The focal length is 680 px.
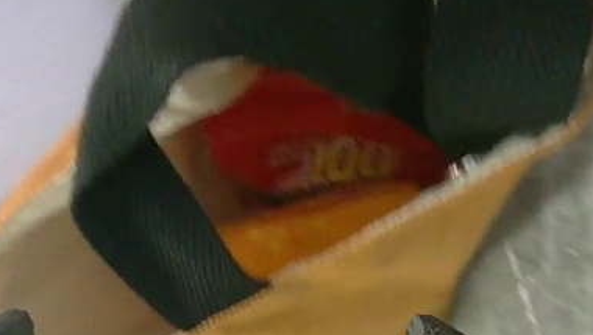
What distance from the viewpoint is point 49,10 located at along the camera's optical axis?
88.5cm

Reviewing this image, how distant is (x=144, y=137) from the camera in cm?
16.8

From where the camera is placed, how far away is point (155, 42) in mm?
163

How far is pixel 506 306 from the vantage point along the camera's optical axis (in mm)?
430

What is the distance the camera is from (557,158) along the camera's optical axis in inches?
14.88

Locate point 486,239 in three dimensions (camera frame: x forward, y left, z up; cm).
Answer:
(43.2, -11.8, -4.6)

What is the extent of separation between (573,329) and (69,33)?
72.8 centimetres

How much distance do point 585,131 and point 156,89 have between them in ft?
0.876

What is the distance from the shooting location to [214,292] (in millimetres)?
175

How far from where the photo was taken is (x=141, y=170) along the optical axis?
0.169m

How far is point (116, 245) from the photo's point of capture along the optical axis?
0.168m

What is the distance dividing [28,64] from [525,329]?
0.690m

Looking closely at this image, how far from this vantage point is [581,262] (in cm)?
37.7

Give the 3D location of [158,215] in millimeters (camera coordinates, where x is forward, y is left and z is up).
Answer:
(170, 35, -12)

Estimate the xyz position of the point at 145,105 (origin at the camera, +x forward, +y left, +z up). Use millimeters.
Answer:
(164, 37, 15)
